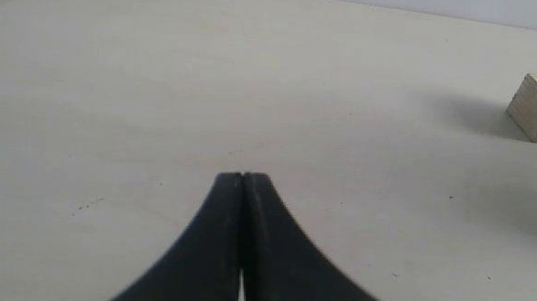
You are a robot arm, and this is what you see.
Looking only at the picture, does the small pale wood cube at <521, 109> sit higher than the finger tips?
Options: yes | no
yes
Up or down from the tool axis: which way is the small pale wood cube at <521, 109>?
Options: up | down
down
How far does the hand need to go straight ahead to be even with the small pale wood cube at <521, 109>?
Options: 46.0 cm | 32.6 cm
32.6 cm
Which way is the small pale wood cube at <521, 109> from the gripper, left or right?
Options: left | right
right
